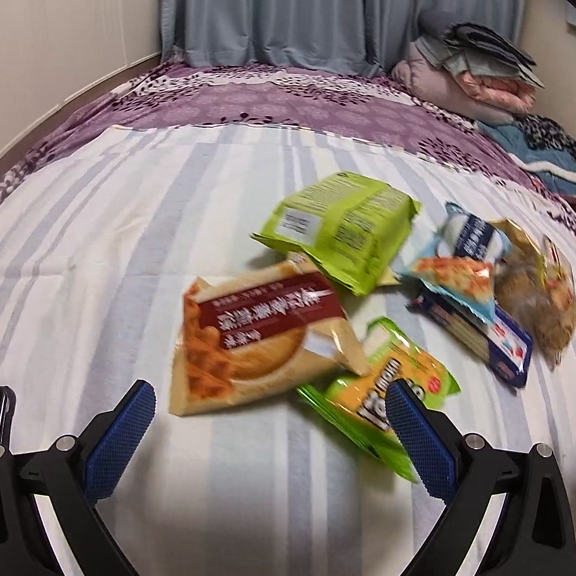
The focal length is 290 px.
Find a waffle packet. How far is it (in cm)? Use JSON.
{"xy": [269, 330], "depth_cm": 13.7}
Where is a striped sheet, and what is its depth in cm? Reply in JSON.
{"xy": [256, 501], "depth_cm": 11.6}
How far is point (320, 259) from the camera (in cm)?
17.2
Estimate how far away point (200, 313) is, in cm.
14.0
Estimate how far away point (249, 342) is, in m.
0.138
